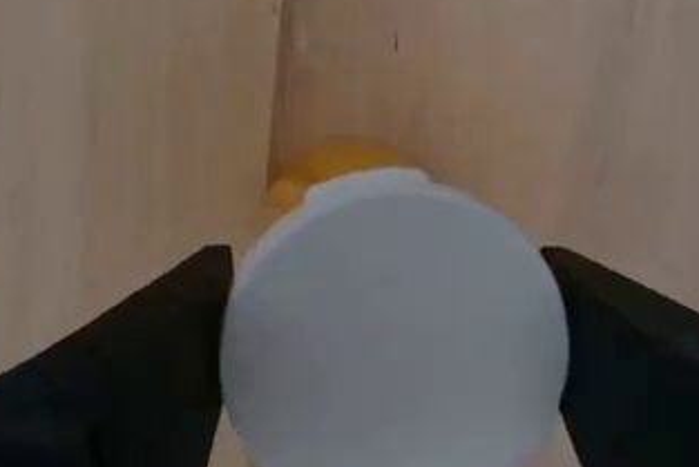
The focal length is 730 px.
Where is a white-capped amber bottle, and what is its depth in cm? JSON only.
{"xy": [391, 338], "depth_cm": 8.9}
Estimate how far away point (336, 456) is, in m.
0.09
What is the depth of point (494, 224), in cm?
8.8
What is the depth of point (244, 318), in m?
0.09
